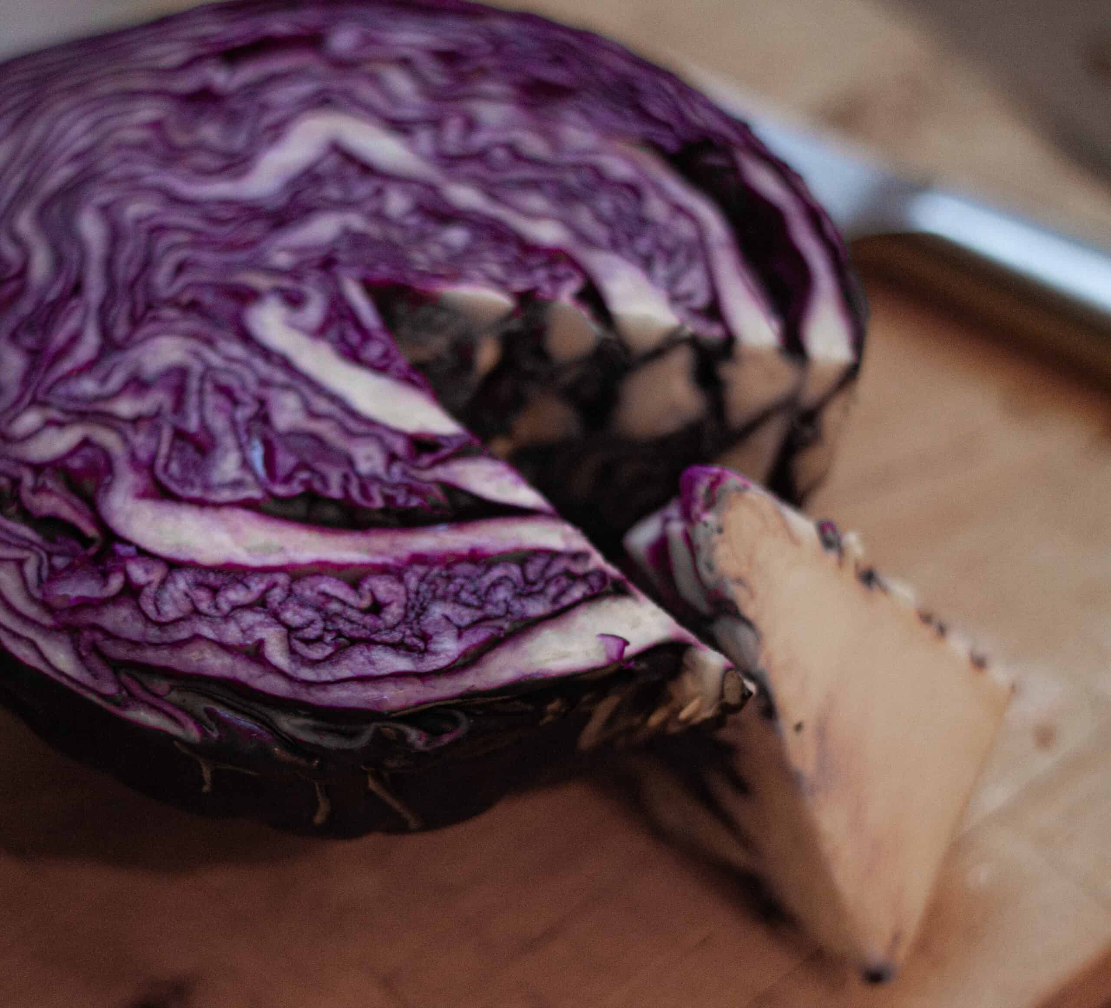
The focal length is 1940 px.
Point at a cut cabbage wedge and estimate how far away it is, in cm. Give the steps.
Pixel: (831, 712)
Endpoints: (729, 471), (920, 920)
Apparent size = √((920 − 729)² + (920 − 471)²) = 488 px
Real size ≈ 7.6 cm
Distance = focal length × real size ÷ apparent size = 1940 × 7.6 ÷ 488 = 30.2 cm
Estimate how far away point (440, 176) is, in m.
0.343
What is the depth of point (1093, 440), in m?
0.391
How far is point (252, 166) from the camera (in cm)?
33.8
